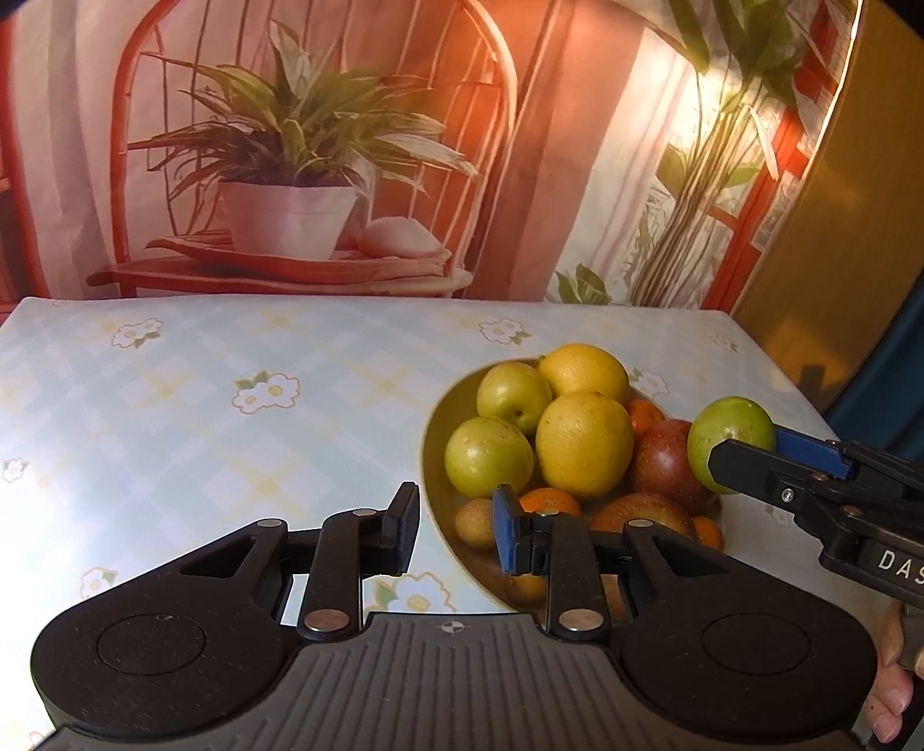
Query: Putting the green fruit at (489, 452) into the spot the red apple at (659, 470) currently occupies means moving it which way in the image, left or right? Answer in JSON.
Result: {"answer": "right"}
Query: Between the claim that the green fruit at (489, 452) is further left than the red apple and the claim that the red apple is further left than the green fruit at (489, 452), which is mistaken, the first claim or the second claim? Answer in JSON.
Result: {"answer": "the second claim"}
